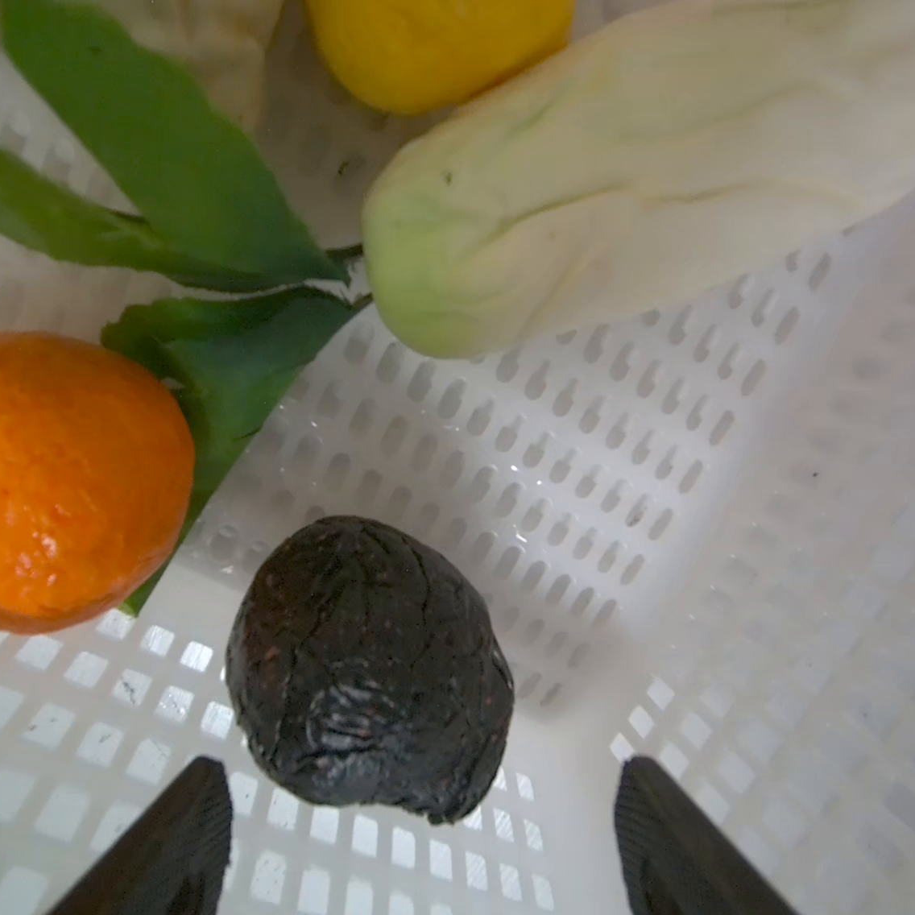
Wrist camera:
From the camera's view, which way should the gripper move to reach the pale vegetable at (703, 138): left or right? right
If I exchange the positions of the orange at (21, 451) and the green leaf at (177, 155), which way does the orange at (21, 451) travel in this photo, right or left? right
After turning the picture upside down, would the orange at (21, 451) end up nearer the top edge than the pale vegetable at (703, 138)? yes
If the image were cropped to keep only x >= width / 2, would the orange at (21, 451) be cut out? yes
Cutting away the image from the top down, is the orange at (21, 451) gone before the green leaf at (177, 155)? no
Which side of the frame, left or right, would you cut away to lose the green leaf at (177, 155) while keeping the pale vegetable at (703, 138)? left
